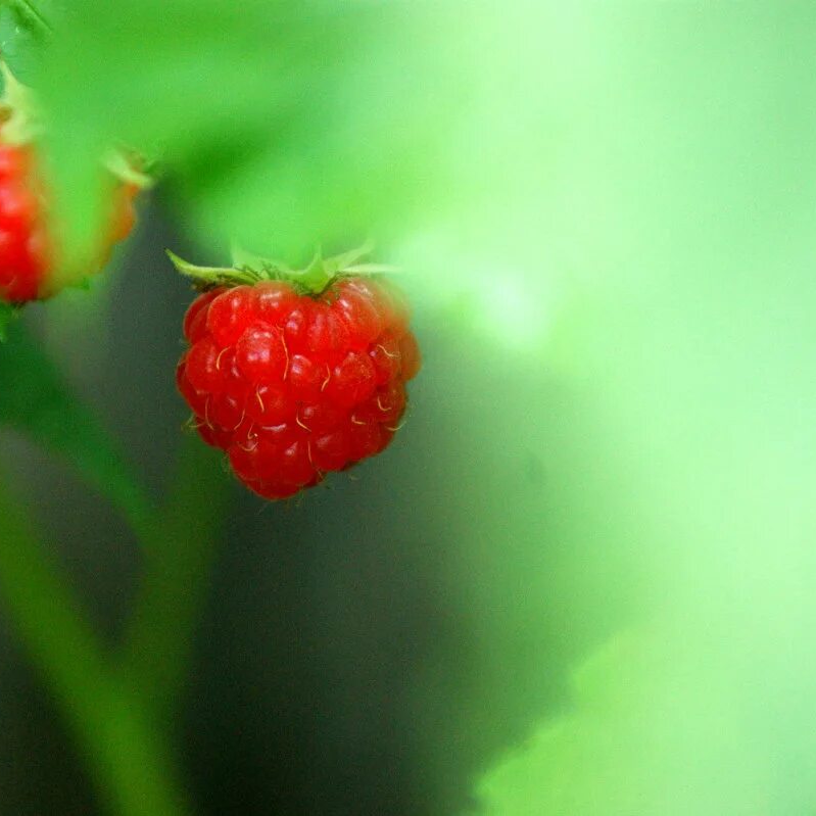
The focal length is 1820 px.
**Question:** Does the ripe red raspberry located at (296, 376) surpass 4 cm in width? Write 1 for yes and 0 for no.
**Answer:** 0

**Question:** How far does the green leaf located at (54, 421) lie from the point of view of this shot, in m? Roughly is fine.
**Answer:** ~0.15 m

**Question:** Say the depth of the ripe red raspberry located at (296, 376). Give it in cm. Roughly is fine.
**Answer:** ~11 cm

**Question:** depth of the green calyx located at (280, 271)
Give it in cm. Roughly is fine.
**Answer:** ~11 cm

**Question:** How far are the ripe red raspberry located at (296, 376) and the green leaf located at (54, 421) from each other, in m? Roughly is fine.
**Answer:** ~0.05 m

